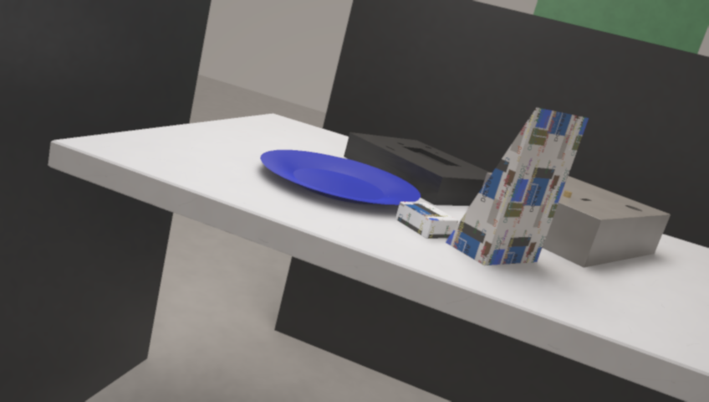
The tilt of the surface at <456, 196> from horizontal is 90°.
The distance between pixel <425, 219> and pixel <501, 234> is 8.3 centimeters.
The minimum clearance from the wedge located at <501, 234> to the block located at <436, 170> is 11.3 centimeters.
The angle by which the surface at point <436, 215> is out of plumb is 89°.
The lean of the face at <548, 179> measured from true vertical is 0°.
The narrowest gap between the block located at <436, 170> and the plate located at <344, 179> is 1.4 centimeters.
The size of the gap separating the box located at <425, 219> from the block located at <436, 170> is 8.7 centimeters.
